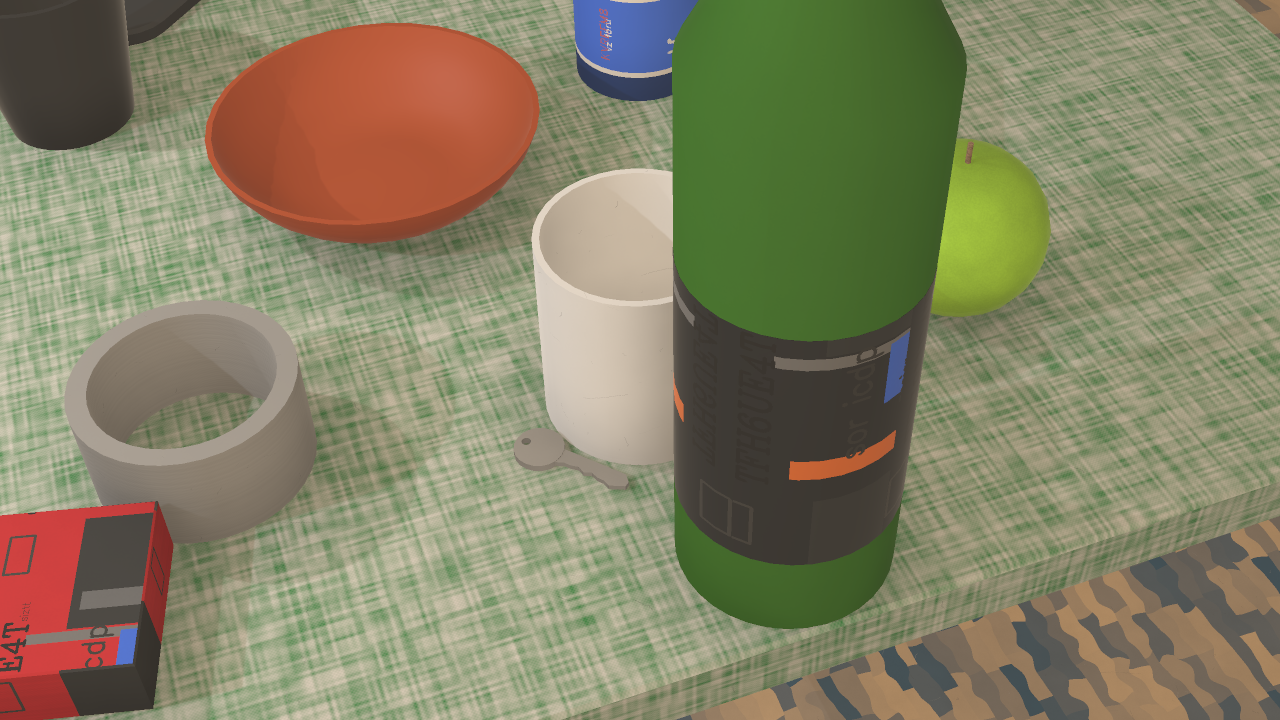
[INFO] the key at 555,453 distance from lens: 27 inches.
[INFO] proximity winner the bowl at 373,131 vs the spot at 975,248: The spot at 975,248.
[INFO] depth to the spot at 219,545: 26 inches.
